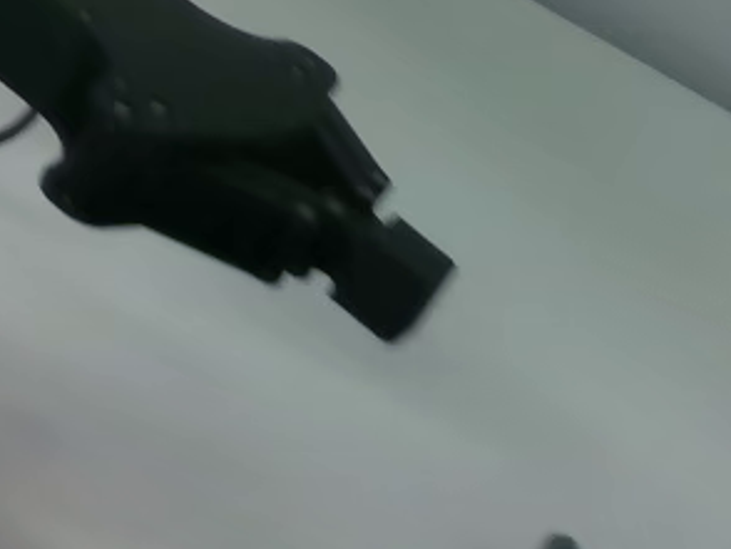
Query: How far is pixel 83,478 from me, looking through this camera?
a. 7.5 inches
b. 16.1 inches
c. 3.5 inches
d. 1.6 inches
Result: b.
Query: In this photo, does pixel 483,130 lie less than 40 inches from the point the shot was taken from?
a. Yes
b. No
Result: a.
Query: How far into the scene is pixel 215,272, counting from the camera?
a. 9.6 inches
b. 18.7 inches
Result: b.
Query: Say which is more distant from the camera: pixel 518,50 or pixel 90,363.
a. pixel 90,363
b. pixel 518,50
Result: b.
